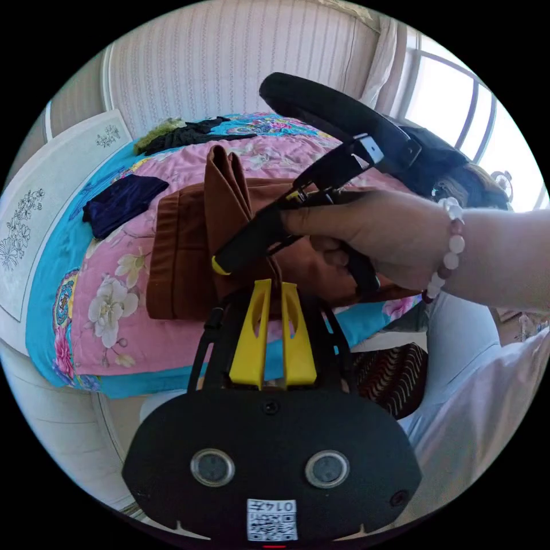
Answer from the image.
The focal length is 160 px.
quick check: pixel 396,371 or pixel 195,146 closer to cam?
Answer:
pixel 396,371
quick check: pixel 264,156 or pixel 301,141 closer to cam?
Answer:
pixel 264,156
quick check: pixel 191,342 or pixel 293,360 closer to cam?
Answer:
pixel 293,360
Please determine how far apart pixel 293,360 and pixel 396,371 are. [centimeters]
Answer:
38.1 centimetres
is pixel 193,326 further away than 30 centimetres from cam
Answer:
no
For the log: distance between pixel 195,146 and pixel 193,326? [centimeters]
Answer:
80.5 centimetres
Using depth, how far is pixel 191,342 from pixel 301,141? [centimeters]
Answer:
87.8 centimetres
